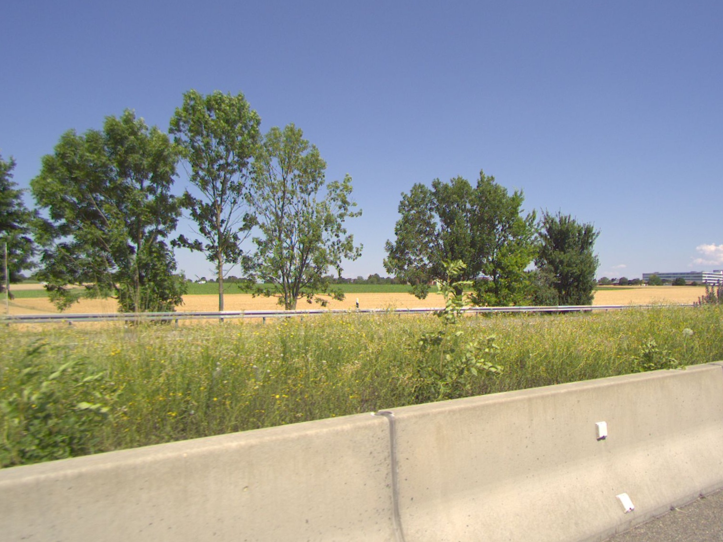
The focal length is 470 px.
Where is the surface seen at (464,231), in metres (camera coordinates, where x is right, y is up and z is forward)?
(7.00, 2.58, 32.19)

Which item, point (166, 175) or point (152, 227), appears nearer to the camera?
point (166, 175)

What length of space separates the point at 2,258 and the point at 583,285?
3916 centimetres

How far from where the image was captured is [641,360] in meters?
4.01

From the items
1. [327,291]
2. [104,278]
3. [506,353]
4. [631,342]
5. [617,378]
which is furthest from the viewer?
[327,291]

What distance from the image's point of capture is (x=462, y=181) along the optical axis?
32.3m

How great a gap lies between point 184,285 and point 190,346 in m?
21.9

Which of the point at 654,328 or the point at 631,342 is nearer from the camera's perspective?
the point at 631,342

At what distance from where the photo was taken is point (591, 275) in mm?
40090

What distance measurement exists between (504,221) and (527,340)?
3515 cm

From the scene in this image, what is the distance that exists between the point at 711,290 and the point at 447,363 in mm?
8546

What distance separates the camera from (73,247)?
21169mm

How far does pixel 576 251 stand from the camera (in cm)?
3934

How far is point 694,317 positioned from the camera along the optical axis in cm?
634

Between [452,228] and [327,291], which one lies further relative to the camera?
[452,228]

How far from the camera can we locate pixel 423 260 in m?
33.7

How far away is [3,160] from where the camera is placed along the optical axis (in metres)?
19.6

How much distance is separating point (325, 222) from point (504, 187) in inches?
553

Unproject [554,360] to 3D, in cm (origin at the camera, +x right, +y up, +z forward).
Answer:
(155, -69, 378)

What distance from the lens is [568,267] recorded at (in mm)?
38086

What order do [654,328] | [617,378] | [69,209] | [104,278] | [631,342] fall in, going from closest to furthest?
[617,378] < [631,342] < [654,328] < [69,209] < [104,278]

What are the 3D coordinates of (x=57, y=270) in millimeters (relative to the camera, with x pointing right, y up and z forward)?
(-13754, 49, 20820)

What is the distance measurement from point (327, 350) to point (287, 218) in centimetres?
2554
